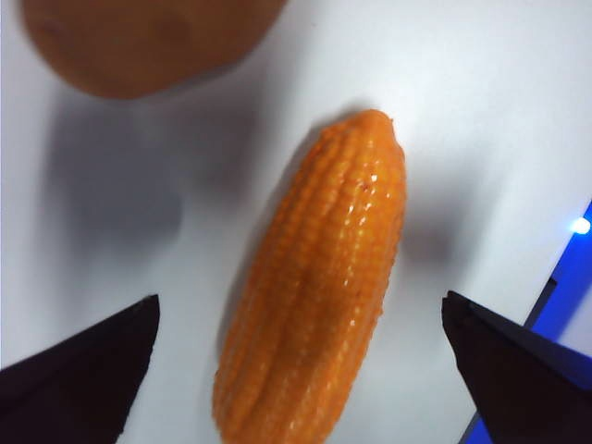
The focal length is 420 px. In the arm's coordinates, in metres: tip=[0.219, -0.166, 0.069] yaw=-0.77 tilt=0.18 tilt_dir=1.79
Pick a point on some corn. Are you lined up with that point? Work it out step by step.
Corn: pixel (315, 286)
Where the gripper would land: (307, 293)
Error right in the picture ≈ 0.003 m
Error up in the picture ≈ 0.003 m
Picture right, in the arm's axes = (cos(yaw), sin(yaw)) = (cos(-0.77), sin(-0.77)) = (0.718, -0.696)
Picture up, in the arm's axes = (-sin(yaw), cos(yaw)) = (0.696, 0.718)
Move = error right × picture right + error up × picture up = 0.003 × (0.718, -0.696) + 0.003 × (0.696, 0.718) = (0.004, 0.000) m
Target = tip + move = (0.219, -0.166) + (0.004, 0.000) = (0.223, -0.166) m
Length of the move = √(0.004² + 0.000²) = 0.004 m
Lined up (within 0.02 m)? 0.004 < 0.02, so yes
